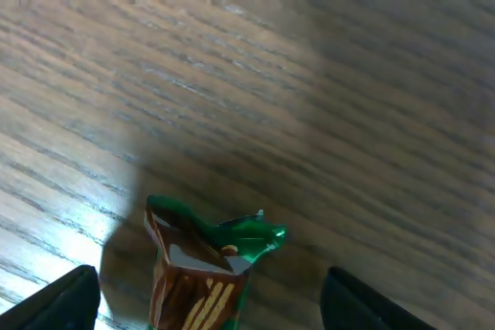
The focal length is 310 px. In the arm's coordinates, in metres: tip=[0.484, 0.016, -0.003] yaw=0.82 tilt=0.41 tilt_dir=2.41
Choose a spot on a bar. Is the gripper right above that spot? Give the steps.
Bar: at (195, 282)
Spot straight below the gripper: (203, 282)
Gap right in the image ≈ -0.001 m
Gap up in the image ≈ 0.007 m
Image right, in the arm's axes = (cos(yaw), sin(yaw)) = (cos(0.82), sin(0.82)) = (0.682, 0.731)
Image up, in the arm's axes = (-sin(yaw), cos(yaw)) = (-0.731, 0.682)
Move = gap right × image right + gap up × image up = -0.001 × (0.682, 0.731) + 0.007 × (-0.731, 0.682) = (-0.006, 0.004) m
Target = tip + move = (0.484, 0.016) + (-0.006, 0.004) = (0.478, 0.020) m
Length of the move = √((-0.006)² + 0.004²) = 0.007 m
Lined up (within 0.02 m)? 0.007 < 0.02, so yes
